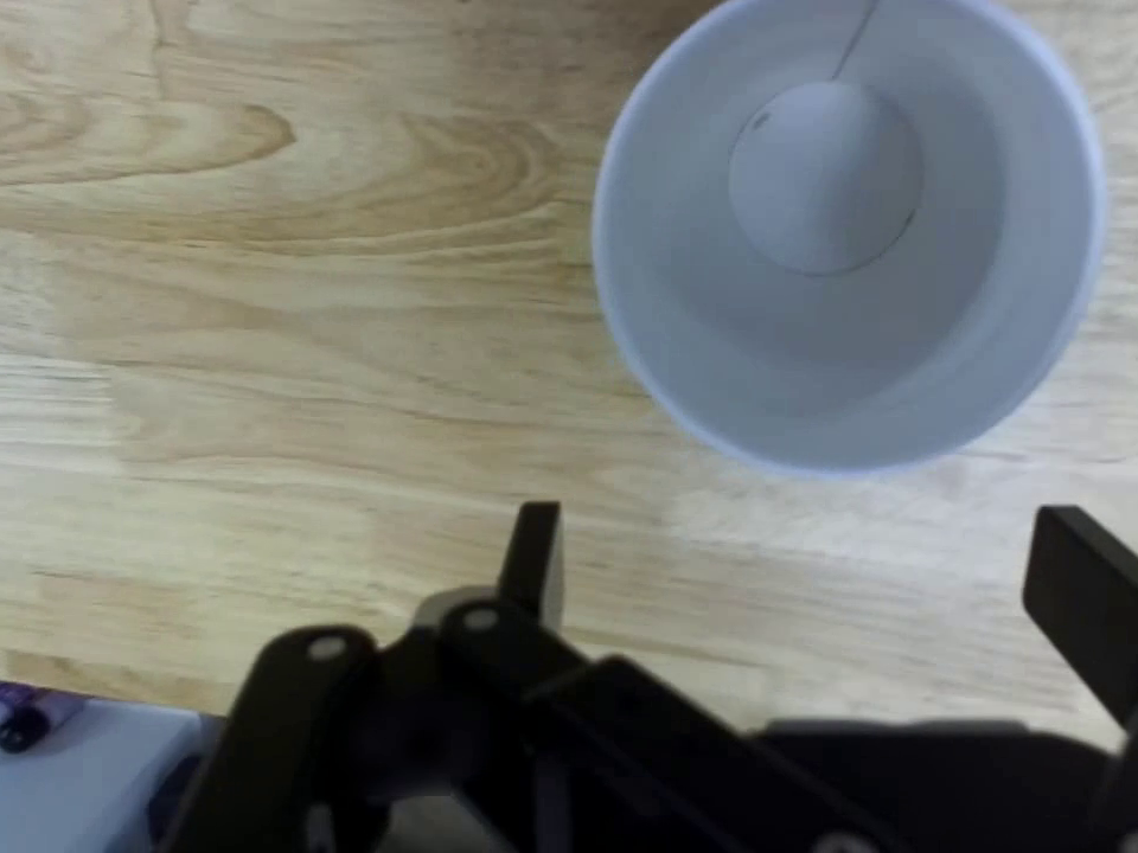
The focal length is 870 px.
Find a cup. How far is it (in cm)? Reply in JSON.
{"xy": [851, 211], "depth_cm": 27.7}
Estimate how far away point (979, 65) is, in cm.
16.3
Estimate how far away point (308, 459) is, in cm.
34.9
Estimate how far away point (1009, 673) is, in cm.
33.1
